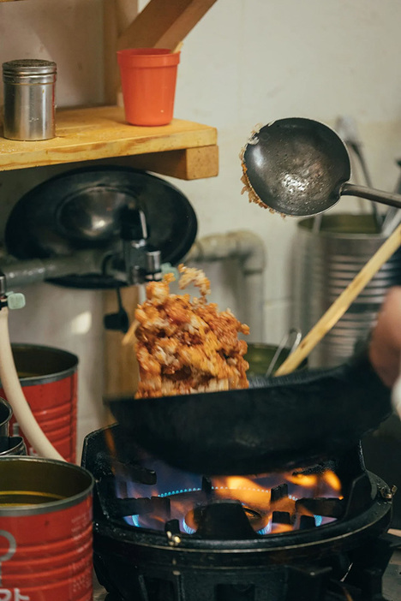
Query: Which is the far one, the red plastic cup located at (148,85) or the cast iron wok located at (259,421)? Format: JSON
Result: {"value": "red plastic cup"}
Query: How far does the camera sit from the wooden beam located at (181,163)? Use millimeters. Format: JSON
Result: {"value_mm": 2011}
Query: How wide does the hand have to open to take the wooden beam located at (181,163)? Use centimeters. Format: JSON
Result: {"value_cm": 4.4}
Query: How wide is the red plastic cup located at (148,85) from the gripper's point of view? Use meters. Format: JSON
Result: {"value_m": 0.079}
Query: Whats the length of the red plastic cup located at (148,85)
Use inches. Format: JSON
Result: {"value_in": 4.5}
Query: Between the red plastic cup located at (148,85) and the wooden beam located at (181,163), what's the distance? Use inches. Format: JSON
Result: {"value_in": 5.3}
